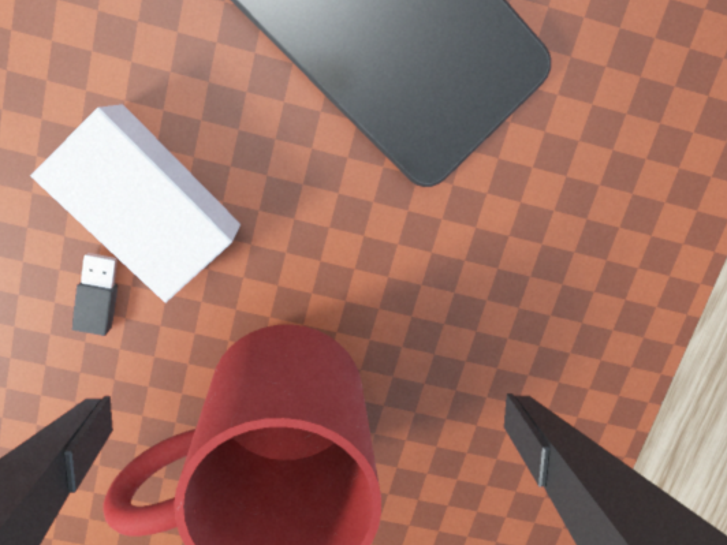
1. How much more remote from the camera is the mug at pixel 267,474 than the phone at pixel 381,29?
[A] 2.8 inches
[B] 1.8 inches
B
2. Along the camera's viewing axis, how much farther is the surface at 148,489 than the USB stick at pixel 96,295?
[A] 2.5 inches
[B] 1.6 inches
B
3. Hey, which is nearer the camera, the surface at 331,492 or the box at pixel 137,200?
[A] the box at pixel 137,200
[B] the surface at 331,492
A
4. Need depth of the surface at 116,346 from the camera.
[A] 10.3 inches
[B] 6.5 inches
A
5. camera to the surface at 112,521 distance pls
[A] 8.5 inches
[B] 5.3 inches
A
